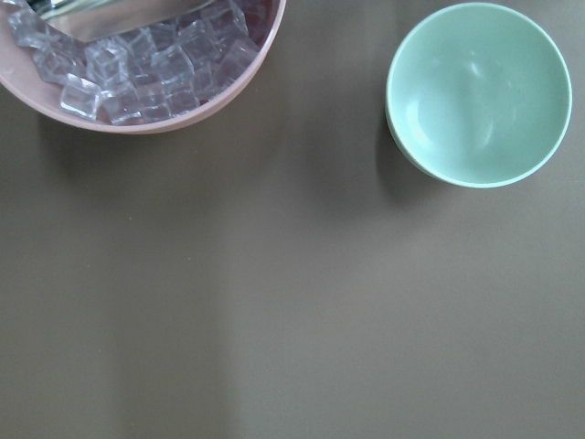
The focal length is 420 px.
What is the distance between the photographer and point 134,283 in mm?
342

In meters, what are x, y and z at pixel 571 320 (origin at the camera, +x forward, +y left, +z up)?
(0.354, -0.234, -0.086)

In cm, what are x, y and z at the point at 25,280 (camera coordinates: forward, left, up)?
(33.9, 21.6, -5.0)

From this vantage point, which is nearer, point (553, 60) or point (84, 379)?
point (553, 60)

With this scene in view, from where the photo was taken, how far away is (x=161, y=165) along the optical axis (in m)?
0.346

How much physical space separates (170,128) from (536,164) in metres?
0.254

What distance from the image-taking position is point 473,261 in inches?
13.90

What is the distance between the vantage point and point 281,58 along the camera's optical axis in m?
0.353

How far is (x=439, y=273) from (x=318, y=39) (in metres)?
0.220

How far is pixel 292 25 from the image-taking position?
35.4 centimetres

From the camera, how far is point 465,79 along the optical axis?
0.347m

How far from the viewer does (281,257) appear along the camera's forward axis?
347mm

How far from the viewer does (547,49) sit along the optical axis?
30.8cm

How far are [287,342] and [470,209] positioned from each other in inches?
7.40

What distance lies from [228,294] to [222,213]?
6.7 cm

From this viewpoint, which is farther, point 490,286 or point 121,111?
point 490,286

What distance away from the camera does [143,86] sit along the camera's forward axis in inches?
11.61

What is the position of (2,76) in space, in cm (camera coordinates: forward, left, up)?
(24.9, 17.3, 8.4)

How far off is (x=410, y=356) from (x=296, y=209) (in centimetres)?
15.3

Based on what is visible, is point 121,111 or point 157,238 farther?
point 157,238

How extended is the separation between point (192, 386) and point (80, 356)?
92mm
